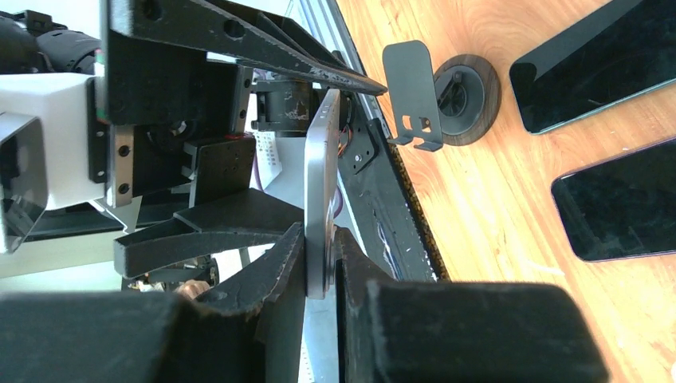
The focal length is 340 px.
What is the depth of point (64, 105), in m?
0.138
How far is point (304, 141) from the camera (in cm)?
67.9
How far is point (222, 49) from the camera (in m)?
0.149
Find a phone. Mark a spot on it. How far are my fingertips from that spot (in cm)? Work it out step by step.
Where the fingertips would meet: pixel (320, 231), depth ~ 14.9 cm
Phone: pixel (615, 197), depth ~ 24.6 cm
Forward = object depth - fingertip depth = 24.6 - 14.9 = 9.7 cm
Right of the fingertips ~ 21.0 cm
Down from the fingertips ~ -1.2 cm
Total distance = sqrt(forward**2 + right**2 + down**2) = sqrt(9.7**2 + 21.0**2 + (-1.2)**2) = 23.2 cm
